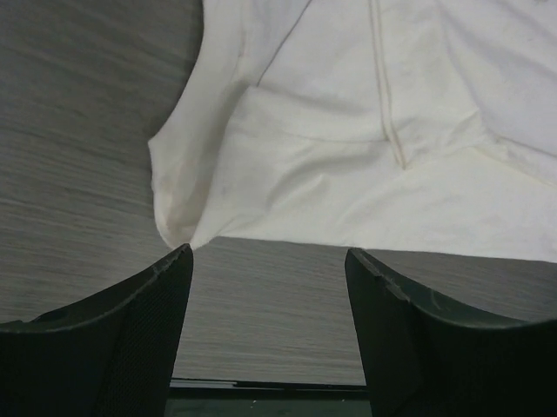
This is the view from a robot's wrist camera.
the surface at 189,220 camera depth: 233 millimeters
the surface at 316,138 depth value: 246 millimeters
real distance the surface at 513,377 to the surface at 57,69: 223 millimeters
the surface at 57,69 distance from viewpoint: 179 millimeters
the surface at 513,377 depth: 51 millimeters
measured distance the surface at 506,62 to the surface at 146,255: 326 millimeters
